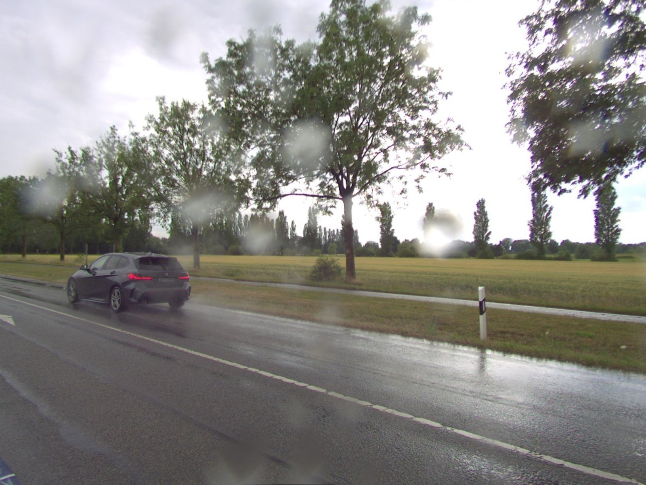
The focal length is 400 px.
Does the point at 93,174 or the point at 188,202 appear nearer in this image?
the point at 188,202

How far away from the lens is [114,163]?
33627 millimetres

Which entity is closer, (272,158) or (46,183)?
(272,158)

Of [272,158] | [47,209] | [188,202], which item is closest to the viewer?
[272,158]

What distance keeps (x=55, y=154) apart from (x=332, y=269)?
91.5 ft

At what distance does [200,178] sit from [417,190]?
49.1 feet

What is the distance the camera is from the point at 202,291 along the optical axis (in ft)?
28.7

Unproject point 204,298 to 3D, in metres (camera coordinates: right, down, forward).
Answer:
(-2.60, 1.18, 8.67)

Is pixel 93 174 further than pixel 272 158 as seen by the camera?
Yes

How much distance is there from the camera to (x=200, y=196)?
27019 mm

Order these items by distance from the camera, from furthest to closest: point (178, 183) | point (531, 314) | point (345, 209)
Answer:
point (178, 183) > point (345, 209) > point (531, 314)

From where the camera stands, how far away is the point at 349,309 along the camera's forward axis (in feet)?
37.1

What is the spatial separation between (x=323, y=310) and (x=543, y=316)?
216 inches

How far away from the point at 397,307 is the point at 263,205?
48.4 feet

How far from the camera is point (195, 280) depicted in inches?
341

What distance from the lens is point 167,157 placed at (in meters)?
30.7

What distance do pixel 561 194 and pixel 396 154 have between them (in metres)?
8.78

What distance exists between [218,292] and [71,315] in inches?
135

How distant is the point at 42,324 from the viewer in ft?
25.2

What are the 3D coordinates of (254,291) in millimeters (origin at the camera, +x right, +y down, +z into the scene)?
(-2756, 1908, 15955)

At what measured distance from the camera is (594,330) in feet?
29.0

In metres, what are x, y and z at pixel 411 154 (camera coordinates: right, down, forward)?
(4.84, -4.71, 22.60)

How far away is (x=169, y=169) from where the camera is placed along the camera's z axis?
27501mm
